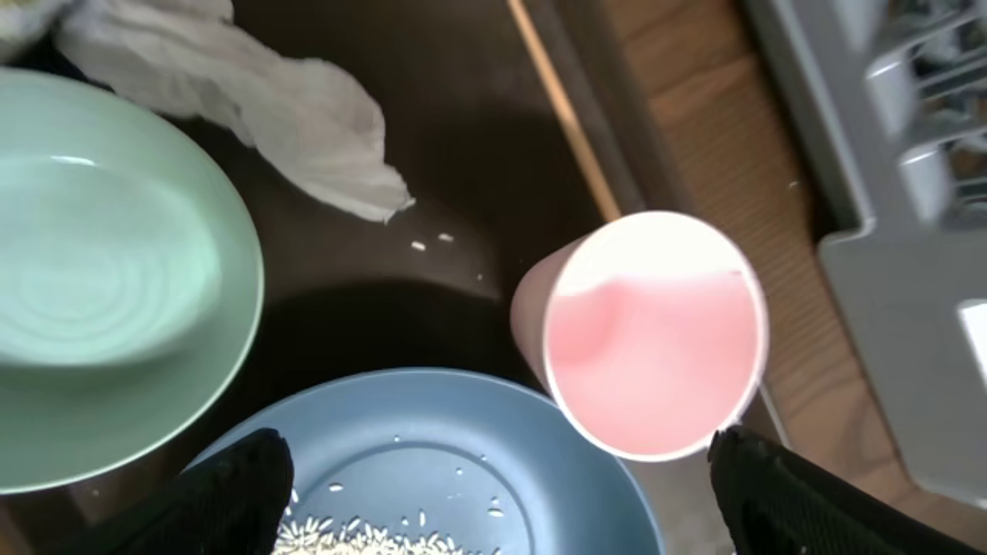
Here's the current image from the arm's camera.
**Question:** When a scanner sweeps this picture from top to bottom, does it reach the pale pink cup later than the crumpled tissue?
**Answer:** yes

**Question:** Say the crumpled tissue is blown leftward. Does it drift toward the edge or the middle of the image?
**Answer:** the edge

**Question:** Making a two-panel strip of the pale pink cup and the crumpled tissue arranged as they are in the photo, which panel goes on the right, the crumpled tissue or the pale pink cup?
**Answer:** the pale pink cup

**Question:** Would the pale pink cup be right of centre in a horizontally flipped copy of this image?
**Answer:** no

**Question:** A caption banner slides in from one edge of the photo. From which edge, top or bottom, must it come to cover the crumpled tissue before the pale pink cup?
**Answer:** top

